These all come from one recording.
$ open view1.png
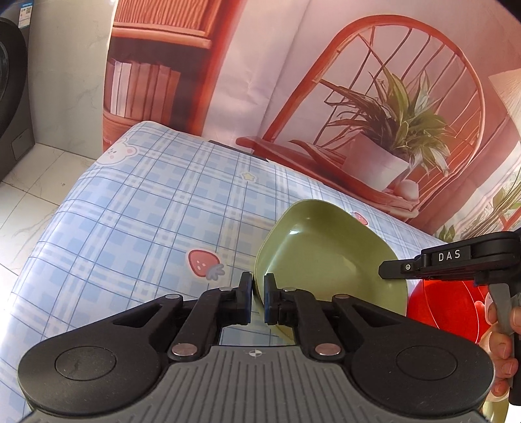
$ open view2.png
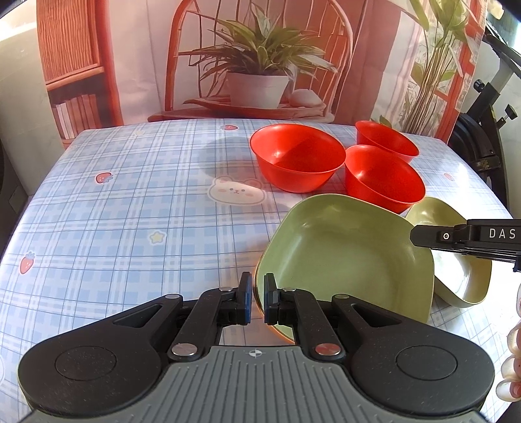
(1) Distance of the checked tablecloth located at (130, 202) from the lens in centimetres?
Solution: 26.3 cm.
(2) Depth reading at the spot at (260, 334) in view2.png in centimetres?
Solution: 17.8 cm.
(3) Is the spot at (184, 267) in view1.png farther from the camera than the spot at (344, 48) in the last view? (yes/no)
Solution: No.
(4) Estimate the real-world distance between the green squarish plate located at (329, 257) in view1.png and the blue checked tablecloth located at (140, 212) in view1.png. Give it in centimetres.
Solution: 17.3 cm.
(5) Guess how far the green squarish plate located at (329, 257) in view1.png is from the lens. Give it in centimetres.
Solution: 21.4 cm.
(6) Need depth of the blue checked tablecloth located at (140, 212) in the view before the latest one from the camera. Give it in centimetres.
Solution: 19.6 cm.
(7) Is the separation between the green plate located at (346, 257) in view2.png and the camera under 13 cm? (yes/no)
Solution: No.
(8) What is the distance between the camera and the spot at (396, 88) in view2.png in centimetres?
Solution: 52.0 cm.
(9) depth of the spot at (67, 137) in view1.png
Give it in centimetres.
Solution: 77.4 cm.
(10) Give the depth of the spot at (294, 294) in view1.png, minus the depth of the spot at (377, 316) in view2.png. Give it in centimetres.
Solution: 2.9 cm.
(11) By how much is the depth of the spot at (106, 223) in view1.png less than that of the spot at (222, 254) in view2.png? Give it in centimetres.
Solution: 5.3 cm.
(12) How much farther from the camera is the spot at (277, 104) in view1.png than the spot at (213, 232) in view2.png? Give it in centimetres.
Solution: 11.2 cm.
